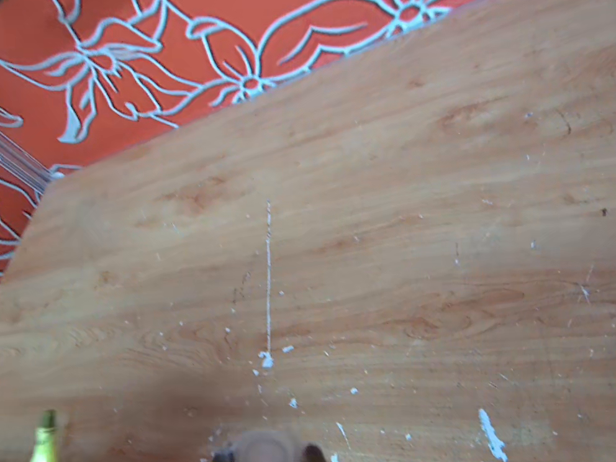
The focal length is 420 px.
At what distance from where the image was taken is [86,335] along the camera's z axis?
48.8 centimetres

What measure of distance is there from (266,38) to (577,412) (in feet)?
1.66

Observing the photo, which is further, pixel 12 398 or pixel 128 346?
pixel 12 398

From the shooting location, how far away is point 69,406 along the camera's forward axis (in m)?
0.44

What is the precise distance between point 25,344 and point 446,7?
679 mm

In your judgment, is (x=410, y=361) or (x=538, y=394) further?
(x=410, y=361)

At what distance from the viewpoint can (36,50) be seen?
59.3 cm

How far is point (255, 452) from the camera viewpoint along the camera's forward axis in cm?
8.6

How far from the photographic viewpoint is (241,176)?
510 mm

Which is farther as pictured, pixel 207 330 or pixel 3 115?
pixel 3 115

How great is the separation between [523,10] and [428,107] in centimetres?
13.2

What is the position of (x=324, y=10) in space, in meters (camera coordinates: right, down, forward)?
(0.018, -0.260, 0.529)

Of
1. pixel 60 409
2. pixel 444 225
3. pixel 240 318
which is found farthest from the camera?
pixel 60 409

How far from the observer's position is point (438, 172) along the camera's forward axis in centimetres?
38.2

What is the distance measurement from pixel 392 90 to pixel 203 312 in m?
0.30

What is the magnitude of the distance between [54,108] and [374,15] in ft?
1.77

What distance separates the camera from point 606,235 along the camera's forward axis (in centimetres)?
29.6

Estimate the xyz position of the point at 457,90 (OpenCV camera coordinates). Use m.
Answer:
(0.143, -0.129, 0.423)

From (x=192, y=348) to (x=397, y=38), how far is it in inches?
16.01

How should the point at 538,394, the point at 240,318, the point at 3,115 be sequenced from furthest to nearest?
1. the point at 3,115
2. the point at 240,318
3. the point at 538,394

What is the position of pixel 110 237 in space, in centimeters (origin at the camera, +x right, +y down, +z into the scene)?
(-28.7, 0.9, 57.9)

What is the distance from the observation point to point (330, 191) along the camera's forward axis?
429mm

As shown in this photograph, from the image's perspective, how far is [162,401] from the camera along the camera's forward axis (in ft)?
1.26
